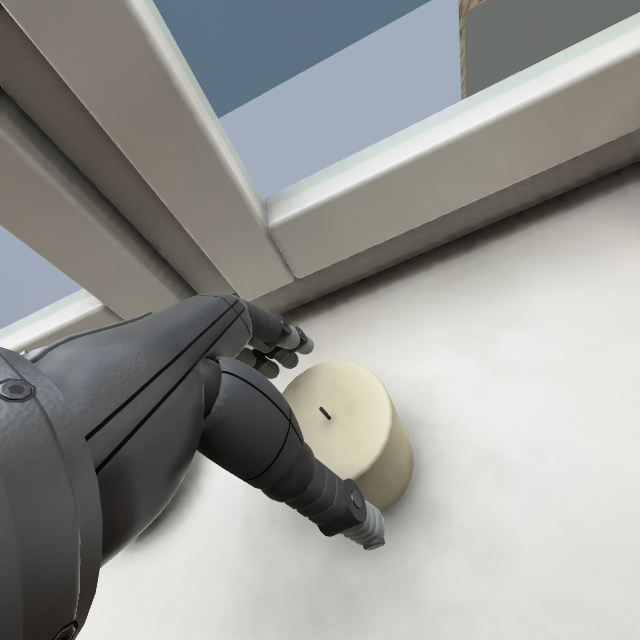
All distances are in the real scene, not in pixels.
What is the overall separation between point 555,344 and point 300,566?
21.8 centimetres

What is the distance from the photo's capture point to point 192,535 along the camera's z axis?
20.8cm

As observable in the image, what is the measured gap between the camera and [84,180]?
0.685 feet

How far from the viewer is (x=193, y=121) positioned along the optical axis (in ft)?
0.569

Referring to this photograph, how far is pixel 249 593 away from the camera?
0.173 metres

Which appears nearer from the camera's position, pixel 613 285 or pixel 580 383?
pixel 580 383

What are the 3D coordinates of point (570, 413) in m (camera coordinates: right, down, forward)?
(0.147, 0.055, 0.170)

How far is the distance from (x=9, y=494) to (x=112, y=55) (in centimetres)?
20.9

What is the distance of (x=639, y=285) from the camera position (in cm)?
20.2

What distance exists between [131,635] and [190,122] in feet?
1.048

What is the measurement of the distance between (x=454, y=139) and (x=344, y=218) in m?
0.093

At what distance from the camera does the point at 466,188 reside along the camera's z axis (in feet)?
0.761

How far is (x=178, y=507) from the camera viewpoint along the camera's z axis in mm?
226

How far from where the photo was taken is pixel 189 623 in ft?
0.573

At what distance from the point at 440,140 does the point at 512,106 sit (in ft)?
0.166

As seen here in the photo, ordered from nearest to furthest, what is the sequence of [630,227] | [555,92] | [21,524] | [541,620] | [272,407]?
[21,524], [272,407], [541,620], [555,92], [630,227]

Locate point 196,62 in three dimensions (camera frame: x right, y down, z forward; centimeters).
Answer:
(-304.2, -634.3, 713.4)

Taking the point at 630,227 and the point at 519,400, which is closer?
the point at 519,400

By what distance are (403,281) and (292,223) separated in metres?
0.128

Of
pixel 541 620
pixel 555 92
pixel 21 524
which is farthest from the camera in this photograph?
pixel 555 92

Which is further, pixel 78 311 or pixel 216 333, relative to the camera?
pixel 78 311

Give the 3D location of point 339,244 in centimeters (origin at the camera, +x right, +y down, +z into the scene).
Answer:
(1.7, -6.4, 24.7)

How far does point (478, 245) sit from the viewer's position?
284 mm
